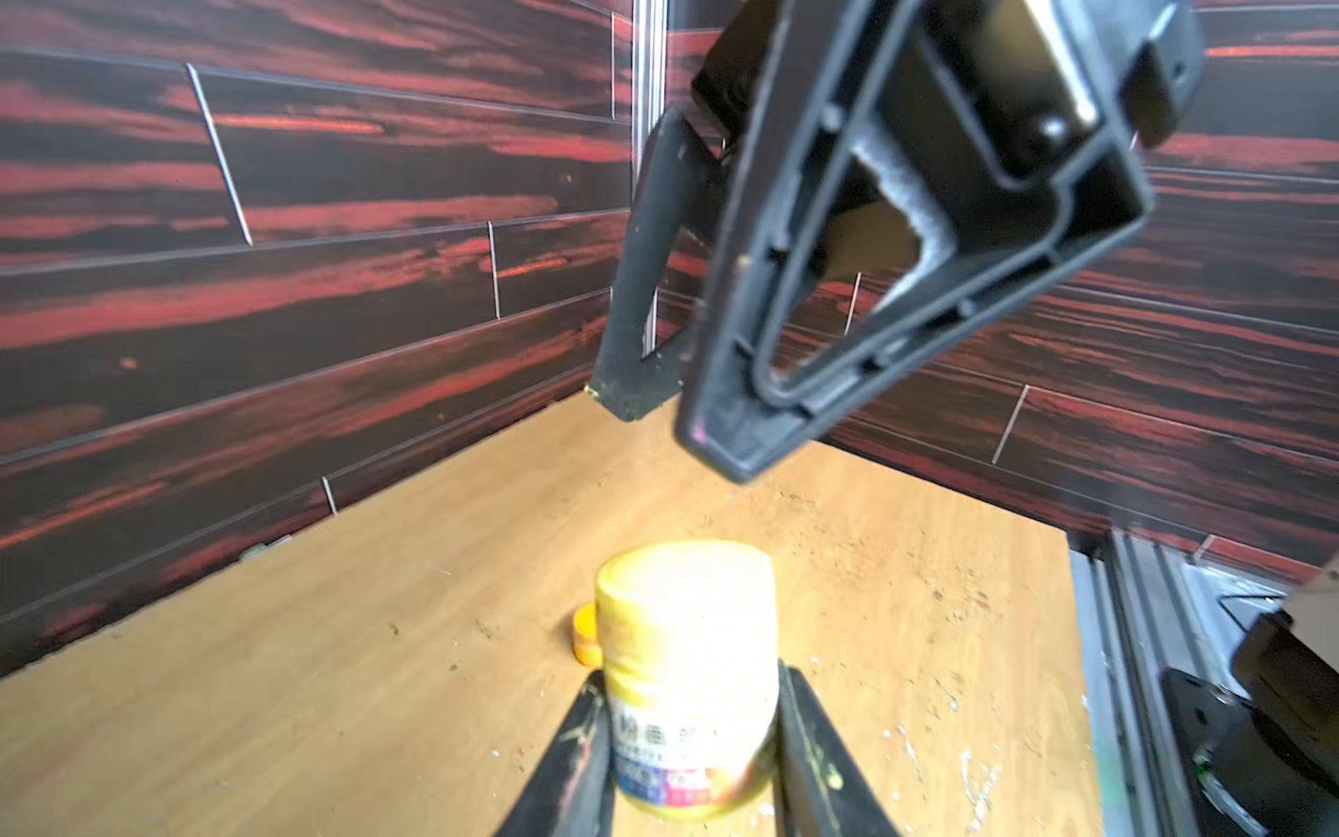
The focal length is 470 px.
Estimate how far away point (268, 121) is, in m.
0.359
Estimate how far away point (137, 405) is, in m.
0.350
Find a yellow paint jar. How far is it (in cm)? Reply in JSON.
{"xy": [685, 600], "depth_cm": 7.5}
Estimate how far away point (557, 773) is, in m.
0.068
